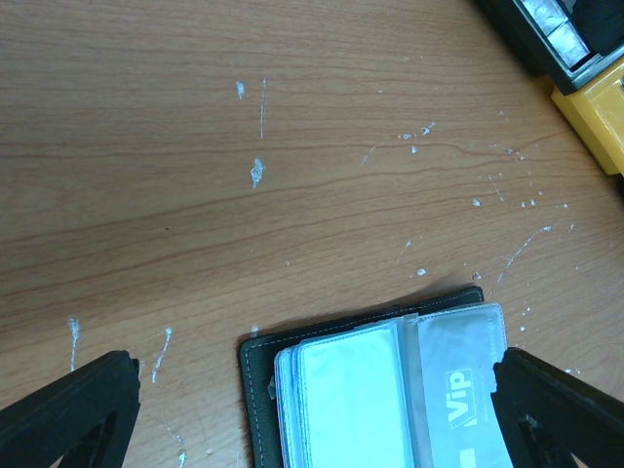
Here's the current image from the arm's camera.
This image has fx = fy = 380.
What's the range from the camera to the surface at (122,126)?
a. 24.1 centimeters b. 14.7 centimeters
b
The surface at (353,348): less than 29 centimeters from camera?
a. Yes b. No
a
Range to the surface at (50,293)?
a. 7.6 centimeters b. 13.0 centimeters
b
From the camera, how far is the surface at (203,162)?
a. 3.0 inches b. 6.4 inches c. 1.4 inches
b
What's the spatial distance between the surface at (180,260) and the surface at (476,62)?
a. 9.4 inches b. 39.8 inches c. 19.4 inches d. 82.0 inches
a
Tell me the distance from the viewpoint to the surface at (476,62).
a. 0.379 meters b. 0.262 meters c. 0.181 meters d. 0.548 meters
b
